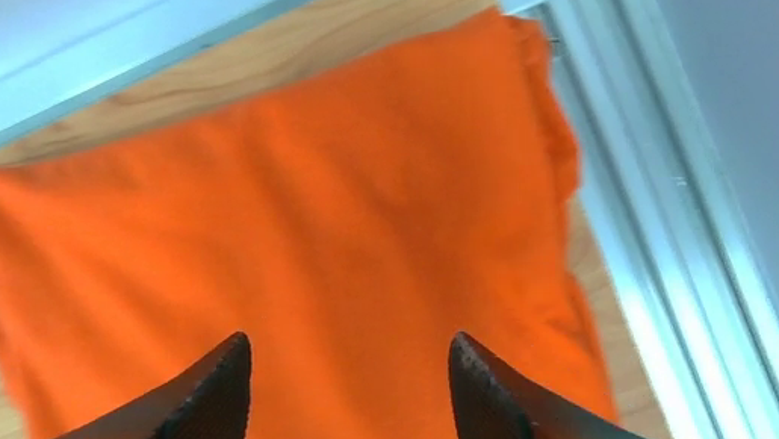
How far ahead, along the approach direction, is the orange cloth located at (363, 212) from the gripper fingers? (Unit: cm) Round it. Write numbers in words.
eight centimetres
